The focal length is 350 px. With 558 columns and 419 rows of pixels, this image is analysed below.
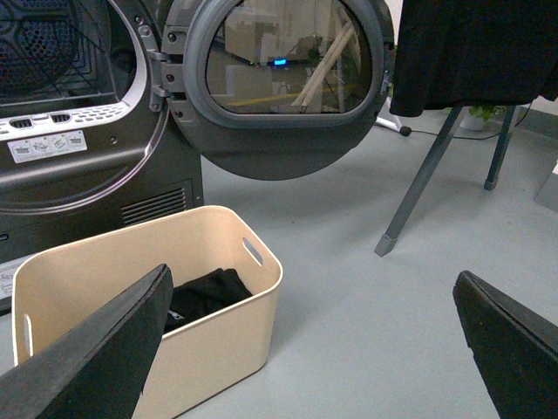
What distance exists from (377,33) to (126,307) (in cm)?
82.5

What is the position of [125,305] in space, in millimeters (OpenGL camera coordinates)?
(-35, -21, -80)

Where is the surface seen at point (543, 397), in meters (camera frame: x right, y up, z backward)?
(0.054, -0.037, -0.071)

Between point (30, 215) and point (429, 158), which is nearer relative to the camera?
point (30, 215)

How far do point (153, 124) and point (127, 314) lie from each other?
0.73m

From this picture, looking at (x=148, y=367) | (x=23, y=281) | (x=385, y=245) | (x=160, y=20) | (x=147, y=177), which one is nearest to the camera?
(x=148, y=367)

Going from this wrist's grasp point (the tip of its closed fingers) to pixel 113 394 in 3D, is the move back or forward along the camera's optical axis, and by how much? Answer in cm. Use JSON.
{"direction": "back", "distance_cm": 2.9}

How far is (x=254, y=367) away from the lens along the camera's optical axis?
23.35 inches

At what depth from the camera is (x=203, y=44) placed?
625 mm

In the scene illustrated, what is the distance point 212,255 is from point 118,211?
0.782 feet

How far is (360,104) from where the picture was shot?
0.82 m

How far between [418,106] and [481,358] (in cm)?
78.4

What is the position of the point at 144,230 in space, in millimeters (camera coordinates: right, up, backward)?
(-242, -27, -626)

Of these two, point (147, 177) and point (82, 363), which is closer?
point (82, 363)

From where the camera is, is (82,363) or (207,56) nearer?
(82,363)

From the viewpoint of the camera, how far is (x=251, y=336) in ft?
1.77

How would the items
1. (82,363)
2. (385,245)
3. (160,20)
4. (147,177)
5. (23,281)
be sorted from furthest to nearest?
(385,245)
(147,177)
(160,20)
(23,281)
(82,363)

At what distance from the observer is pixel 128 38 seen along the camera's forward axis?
0.71 metres

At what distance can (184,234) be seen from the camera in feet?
2.21

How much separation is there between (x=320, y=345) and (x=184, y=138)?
1.753 ft

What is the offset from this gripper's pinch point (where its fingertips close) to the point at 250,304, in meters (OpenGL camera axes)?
(-0.049, -0.107, -0.386)

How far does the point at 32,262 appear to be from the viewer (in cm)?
51.6

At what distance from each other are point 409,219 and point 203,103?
2.631 feet

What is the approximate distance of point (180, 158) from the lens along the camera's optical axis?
795 mm

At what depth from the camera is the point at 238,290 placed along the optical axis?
69.1cm

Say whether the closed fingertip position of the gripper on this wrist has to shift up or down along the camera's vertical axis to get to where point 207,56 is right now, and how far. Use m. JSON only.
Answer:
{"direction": "up", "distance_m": 0.313}

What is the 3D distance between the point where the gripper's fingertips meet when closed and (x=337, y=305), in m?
0.76
